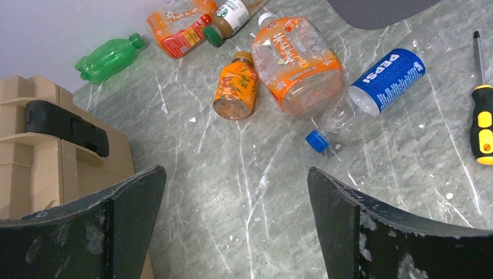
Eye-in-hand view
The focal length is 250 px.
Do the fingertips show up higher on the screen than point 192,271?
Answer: Yes
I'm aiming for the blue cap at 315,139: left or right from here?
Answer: Right
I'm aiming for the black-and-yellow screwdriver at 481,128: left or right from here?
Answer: Right
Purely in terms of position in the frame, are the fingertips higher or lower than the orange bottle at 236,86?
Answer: Lower
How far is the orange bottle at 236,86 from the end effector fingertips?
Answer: 10.3 inches
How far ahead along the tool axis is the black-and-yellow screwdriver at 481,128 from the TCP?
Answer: 4.7 inches
